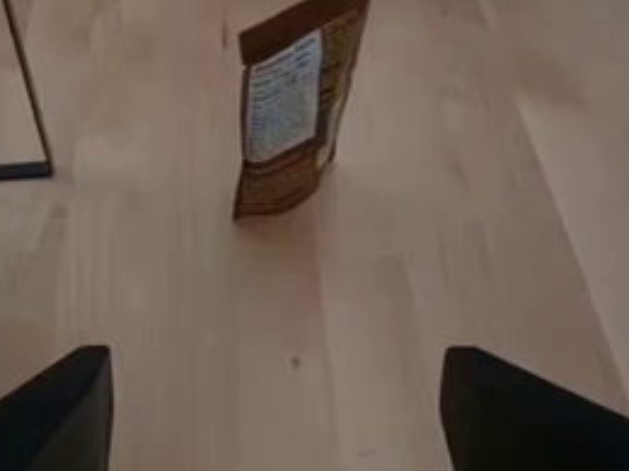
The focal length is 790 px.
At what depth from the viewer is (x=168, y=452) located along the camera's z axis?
0.326 m

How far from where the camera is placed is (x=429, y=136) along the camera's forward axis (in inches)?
18.14

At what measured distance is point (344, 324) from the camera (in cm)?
37.5

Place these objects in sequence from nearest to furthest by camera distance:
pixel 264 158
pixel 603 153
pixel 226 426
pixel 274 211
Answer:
1. pixel 226 426
2. pixel 264 158
3. pixel 274 211
4. pixel 603 153

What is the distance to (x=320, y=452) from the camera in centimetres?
33.4

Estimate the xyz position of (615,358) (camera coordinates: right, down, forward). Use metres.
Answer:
(0.136, 0.057, 0.378)

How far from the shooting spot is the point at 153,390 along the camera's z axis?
34.4cm

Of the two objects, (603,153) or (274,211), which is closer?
(274,211)

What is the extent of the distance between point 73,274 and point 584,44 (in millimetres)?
354

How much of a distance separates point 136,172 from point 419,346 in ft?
0.583

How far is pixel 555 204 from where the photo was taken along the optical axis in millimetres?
435

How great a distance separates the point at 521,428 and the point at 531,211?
1.171 ft

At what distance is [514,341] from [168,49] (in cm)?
27.5

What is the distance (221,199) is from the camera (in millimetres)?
418

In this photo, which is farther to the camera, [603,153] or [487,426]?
[603,153]

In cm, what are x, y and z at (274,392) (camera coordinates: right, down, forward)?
(-1.9, 7.0, 34.9)

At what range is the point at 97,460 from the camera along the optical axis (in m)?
0.093

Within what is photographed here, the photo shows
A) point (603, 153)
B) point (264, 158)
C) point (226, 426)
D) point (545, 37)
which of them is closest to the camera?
point (226, 426)

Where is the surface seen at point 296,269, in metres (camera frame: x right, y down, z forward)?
(-0.010, 0.017, 0.393)

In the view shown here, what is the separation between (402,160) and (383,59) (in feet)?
0.290

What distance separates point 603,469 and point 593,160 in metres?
0.410

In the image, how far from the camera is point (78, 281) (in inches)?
14.84

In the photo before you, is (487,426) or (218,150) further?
(218,150)
